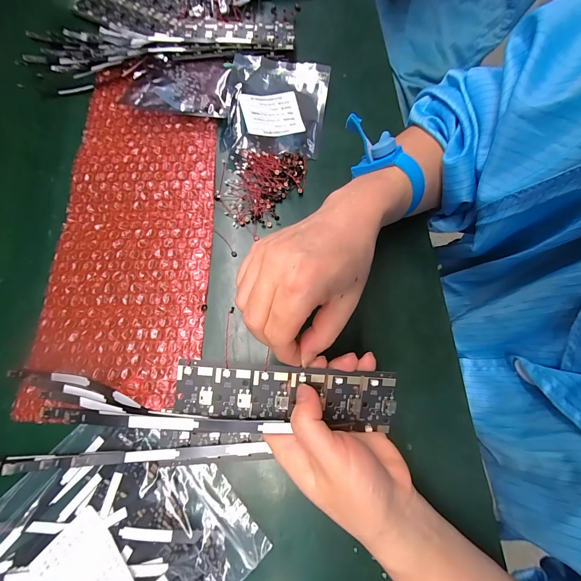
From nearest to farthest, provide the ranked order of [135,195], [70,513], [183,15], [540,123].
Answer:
[540,123] → [70,513] → [135,195] → [183,15]

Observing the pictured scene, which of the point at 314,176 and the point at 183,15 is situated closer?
the point at 314,176

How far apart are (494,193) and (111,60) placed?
1.281 ft

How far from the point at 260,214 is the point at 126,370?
0.172 m

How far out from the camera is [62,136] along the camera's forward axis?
0.283 meters

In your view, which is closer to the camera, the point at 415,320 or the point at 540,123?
the point at 540,123

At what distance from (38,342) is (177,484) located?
162mm

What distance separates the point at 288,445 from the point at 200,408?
0.183 feet

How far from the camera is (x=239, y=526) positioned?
18.3 centimetres

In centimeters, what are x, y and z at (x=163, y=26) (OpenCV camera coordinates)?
(-14.8, -30.8, 31.4)

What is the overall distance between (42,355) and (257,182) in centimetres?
23.4

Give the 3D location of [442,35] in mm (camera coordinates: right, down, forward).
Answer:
(303, -509, 535)

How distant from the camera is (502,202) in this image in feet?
0.552

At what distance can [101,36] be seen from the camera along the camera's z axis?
301 millimetres

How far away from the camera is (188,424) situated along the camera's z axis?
0.497 ft

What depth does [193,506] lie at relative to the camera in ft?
0.611

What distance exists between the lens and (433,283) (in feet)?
0.764

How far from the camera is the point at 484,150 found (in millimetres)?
185

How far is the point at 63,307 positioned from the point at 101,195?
0.110 m

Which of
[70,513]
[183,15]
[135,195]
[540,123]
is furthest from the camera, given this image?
[183,15]

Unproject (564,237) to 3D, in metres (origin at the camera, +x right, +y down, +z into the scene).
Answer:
(0.162, -0.032, 0.159)

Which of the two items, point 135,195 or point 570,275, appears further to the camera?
point 135,195

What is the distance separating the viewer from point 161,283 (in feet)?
0.767
